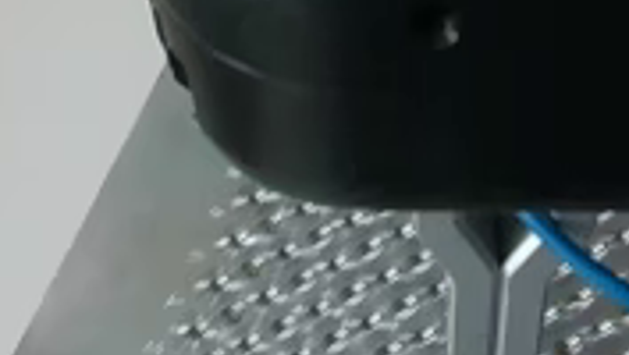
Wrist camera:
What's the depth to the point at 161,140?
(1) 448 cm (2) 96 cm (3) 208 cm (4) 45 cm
(4) 45 cm
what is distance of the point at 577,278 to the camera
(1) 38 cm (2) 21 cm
(1) 38 cm
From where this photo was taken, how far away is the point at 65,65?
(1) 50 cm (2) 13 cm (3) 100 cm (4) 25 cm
(1) 50 cm
